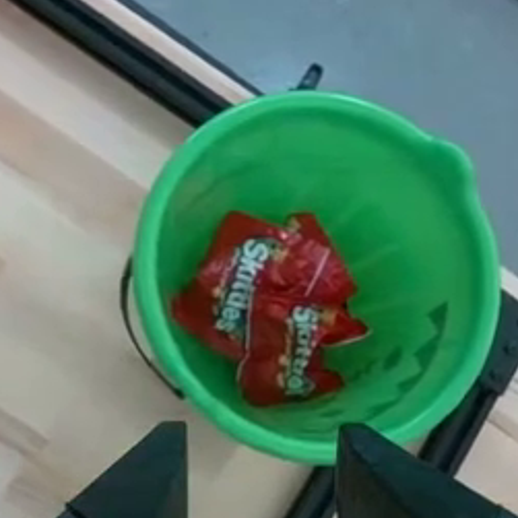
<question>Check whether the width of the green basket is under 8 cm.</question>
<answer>No</answer>
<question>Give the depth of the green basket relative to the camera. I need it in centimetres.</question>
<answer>33.9 cm</answer>
